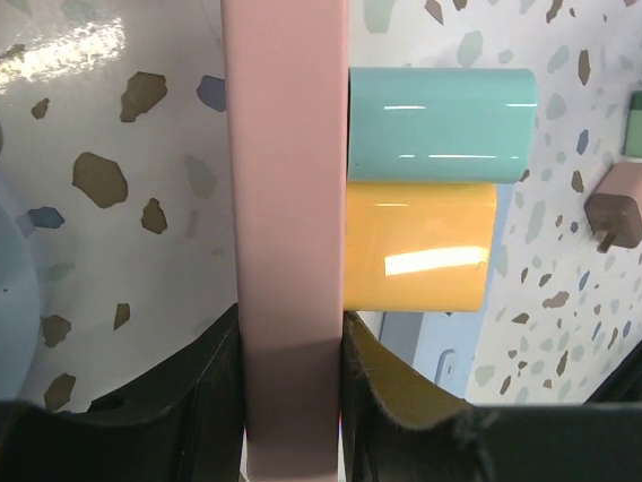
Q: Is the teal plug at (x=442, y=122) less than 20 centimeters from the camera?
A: Yes.
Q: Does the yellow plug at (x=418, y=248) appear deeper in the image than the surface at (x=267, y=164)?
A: Yes.
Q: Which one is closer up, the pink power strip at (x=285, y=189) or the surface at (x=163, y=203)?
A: The pink power strip at (x=285, y=189) is nearer the lens.
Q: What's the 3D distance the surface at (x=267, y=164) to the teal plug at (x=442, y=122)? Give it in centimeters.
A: About 4.5 centimeters apart.
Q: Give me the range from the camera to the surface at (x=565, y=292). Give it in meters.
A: The depth is 0.312 meters.
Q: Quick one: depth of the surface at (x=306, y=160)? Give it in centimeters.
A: Roughly 9.8 centimeters from the viewpoint.
